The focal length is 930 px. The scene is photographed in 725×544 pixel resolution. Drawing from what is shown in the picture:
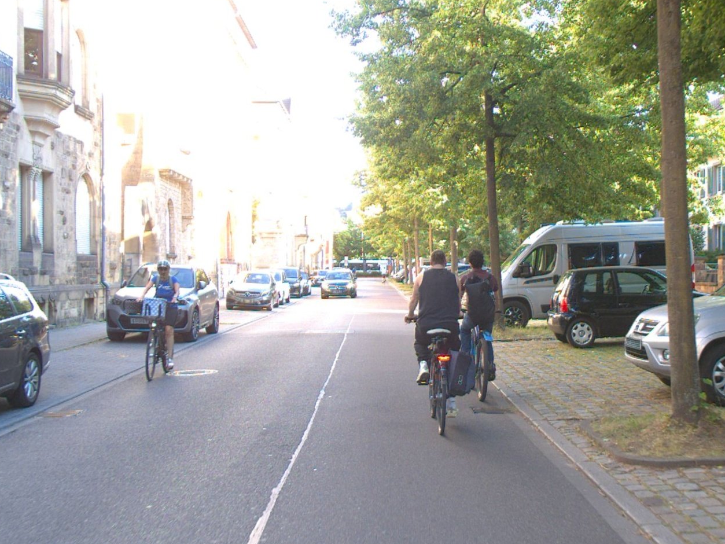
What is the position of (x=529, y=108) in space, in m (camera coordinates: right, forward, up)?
(3.58, 19.79, 3.34)

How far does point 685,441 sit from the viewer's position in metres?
7.56

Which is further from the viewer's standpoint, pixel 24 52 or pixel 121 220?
pixel 121 220

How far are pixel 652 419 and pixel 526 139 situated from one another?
11229mm

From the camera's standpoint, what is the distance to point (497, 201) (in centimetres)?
2108

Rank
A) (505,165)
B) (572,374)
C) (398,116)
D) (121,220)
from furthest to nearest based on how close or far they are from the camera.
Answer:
(121,220), (505,165), (398,116), (572,374)

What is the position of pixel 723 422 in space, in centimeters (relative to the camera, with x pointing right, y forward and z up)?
(310, 786, -123)

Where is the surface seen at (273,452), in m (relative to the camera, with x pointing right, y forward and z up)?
(-0.76, 8.08, -1.47)

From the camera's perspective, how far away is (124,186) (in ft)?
113

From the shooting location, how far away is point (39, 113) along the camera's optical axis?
21.7m

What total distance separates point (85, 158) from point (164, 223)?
9261 millimetres

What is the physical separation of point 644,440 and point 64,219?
1911 centimetres

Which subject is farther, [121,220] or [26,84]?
[121,220]

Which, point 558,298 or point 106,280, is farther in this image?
point 106,280

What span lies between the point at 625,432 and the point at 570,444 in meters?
0.52

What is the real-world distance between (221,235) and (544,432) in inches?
1533

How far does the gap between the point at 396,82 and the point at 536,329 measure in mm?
5993

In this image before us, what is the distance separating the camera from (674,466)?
7.12 meters

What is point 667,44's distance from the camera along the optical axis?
799 cm

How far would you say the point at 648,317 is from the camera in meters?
11.0

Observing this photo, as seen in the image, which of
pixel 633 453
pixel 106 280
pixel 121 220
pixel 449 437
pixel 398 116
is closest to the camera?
pixel 633 453

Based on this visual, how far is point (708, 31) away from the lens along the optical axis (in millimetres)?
9257

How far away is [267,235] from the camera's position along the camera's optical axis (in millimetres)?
76611
